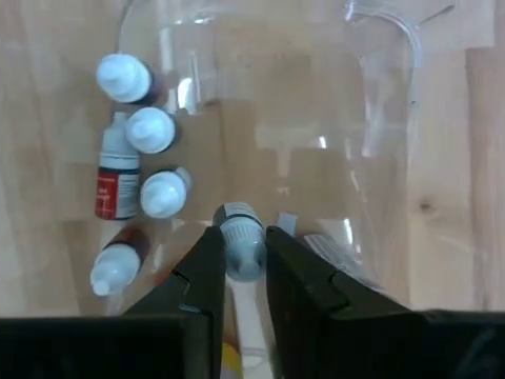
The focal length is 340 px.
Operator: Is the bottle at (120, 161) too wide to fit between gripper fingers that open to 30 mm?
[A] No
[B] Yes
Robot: [A] No
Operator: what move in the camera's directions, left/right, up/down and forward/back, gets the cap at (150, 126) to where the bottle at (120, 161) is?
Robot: left by 17 mm, down by 12 mm, forward by 19 mm
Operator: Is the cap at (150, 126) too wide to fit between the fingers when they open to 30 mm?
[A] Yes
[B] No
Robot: [B] No
